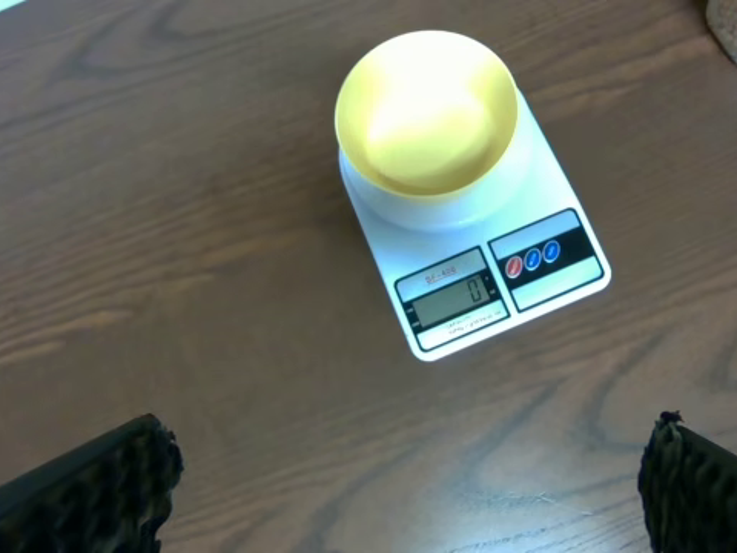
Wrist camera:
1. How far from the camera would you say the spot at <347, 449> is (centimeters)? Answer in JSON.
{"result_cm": 35.8}
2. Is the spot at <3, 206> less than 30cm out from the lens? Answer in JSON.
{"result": false}
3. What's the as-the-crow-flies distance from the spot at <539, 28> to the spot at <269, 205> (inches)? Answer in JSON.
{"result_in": 10.7}
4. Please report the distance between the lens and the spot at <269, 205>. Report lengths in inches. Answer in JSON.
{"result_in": 16.4}
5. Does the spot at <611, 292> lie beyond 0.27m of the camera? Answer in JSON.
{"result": true}
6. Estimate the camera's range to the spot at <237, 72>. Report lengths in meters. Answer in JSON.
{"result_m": 0.453}
